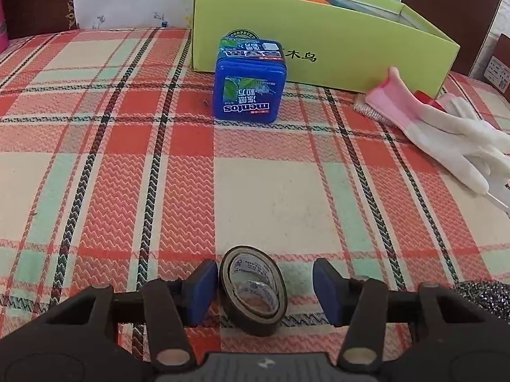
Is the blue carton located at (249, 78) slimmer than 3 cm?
No.
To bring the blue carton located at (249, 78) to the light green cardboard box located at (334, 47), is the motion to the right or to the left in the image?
Right.
